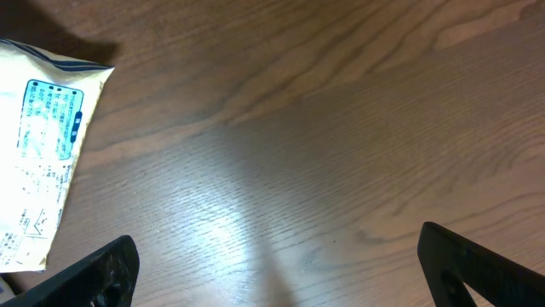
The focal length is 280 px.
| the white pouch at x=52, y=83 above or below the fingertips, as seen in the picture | Above |
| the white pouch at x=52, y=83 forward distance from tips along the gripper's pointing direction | 12.5 centimeters |
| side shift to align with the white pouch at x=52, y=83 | Left by 15.6 centimeters |
